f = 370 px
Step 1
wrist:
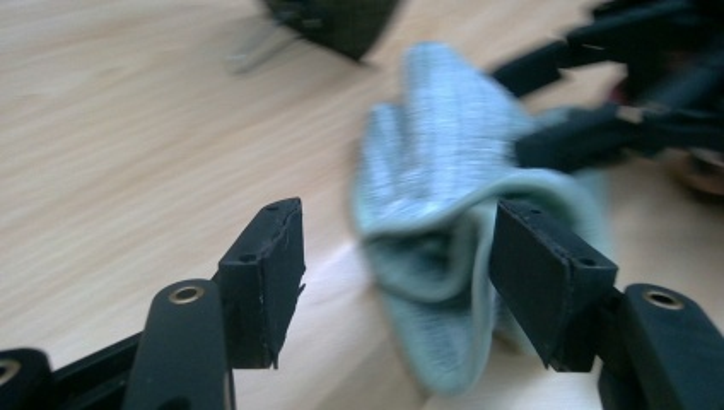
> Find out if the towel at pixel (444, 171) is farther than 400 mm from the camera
no
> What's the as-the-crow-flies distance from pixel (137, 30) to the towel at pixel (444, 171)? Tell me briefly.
Estimated: 277 mm.
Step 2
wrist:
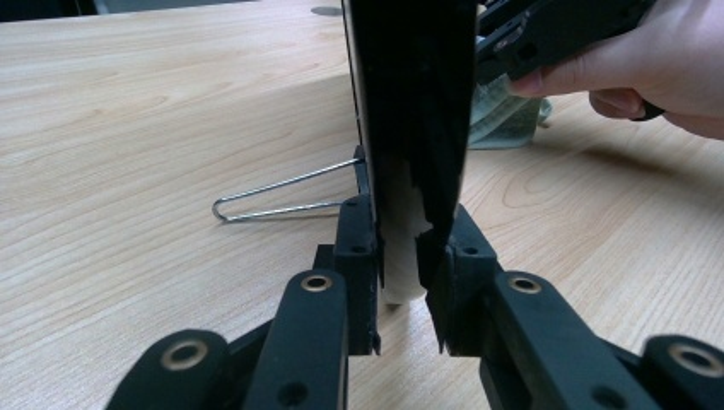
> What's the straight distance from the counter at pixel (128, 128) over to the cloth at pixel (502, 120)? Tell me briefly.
About 234 mm, straight-line.
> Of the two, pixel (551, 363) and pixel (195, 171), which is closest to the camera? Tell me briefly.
Should be pixel (551, 363).
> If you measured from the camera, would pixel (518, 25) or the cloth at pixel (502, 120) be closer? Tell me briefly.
pixel (518, 25)
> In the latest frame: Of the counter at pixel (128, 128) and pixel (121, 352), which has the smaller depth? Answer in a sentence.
That would be pixel (121, 352).
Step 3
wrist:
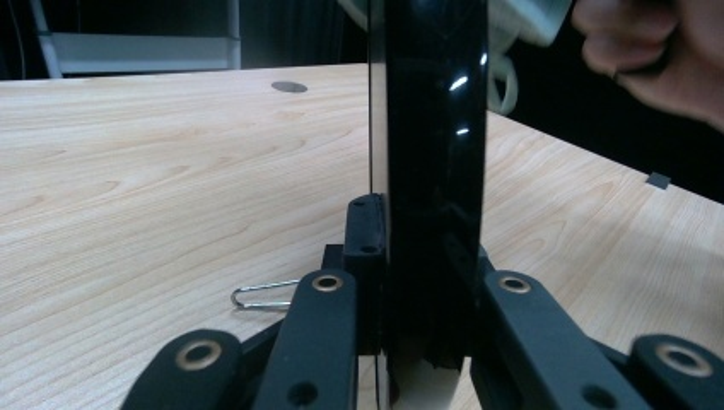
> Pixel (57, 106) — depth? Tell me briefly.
Maybe 341 mm.
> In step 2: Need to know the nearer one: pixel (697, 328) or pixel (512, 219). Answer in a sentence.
Pixel (697, 328) is nearer.
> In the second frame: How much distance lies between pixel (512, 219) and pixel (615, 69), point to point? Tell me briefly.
Roughly 87 mm in a straight line.
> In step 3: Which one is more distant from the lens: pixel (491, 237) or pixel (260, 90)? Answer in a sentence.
Pixel (260, 90) is further.
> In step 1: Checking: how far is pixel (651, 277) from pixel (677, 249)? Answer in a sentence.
That's roughly 27 mm.
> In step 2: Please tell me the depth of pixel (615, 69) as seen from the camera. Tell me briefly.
Close to 178 mm.
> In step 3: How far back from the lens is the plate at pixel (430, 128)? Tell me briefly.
57 mm, roughly.
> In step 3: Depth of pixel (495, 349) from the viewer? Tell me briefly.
Around 69 mm.
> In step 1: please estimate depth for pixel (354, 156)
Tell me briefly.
Roughly 209 mm.
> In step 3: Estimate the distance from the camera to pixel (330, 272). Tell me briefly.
Close to 78 mm.
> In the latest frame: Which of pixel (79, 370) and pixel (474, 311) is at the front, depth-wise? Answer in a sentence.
Pixel (474, 311) is nearer the lens.
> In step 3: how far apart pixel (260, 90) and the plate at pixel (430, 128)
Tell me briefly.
Straight line: 468 mm.
